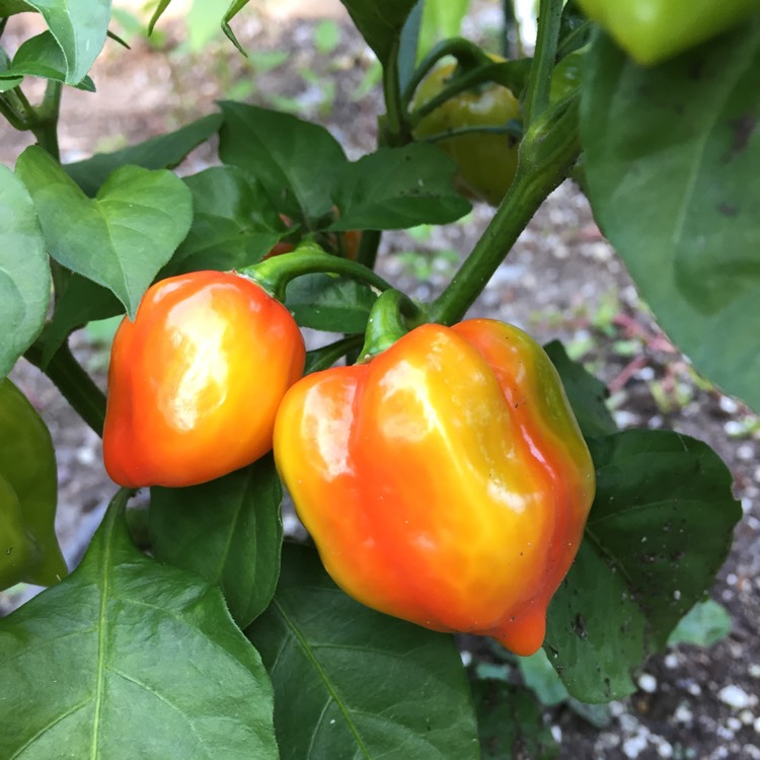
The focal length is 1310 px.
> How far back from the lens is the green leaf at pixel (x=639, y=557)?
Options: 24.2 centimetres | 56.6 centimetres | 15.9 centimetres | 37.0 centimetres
24.2 centimetres
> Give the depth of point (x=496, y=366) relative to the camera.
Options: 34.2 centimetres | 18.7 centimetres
18.7 centimetres
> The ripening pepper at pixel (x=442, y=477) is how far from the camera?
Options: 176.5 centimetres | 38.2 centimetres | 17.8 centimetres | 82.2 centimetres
17.8 centimetres
